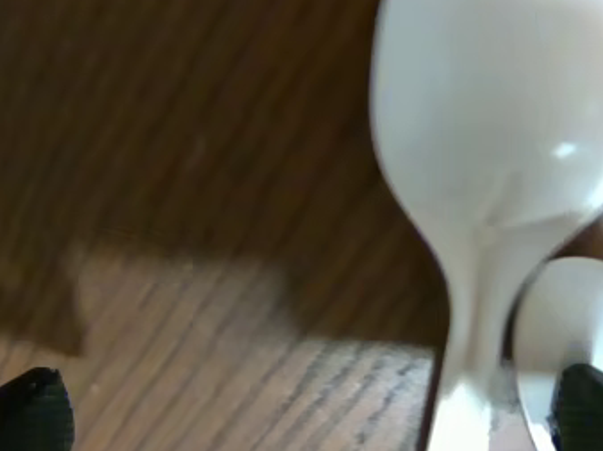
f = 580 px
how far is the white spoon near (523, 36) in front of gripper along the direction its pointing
~1.0cm
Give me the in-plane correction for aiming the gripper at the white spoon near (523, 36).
3.0cm right, 5.9cm up
